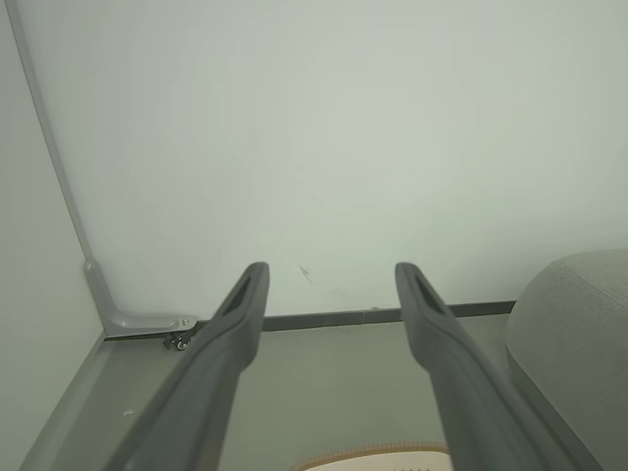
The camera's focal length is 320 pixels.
Query: For this image, determine the depth of the corner post near (51,150). Answer in a sentence.
Result: Seen from the camera, the corner post near (51,150) lies at a depth of 648 millimetres.
Query: For this image, determine the depth of the spot at pixel (515,271). Answer in a sentence.
Result: Seen from the camera, the spot at pixel (515,271) lies at a depth of 867 millimetres.
Query: For this image, determine the depth of the spot at pixel (158,123). Answer in a sentence.
Result: Seen from the camera, the spot at pixel (158,123) lies at a depth of 661 millimetres.
Query: For this image, determine the depth of the spot at pixel (606,335). Answer in a sentence.
Result: Seen from the camera, the spot at pixel (606,335) lies at a depth of 434 millimetres.
Query: For this image, determine the depth of the spot at pixel (42,203). Answer in a sentence.
Result: Seen from the camera, the spot at pixel (42,203) lies at a depth of 618 millimetres.
Query: For this image, determine the depth of the spot at pixel (567,18). Answer in a sentence.
Result: Seen from the camera, the spot at pixel (567,18) lies at a depth of 593 millimetres.
Query: Estimate the distance between the camera and the spot at pixel (473,258). Answer in a sentence.
Result: The distance from the camera to the spot at pixel (473,258) comes out to 837 millimetres.
Query: Tell me the distance from the viewpoint to the spot at pixel (623,166). Answer in a sentence.
Result: The z-distance from the camera to the spot at pixel (623,166) is 738 millimetres.
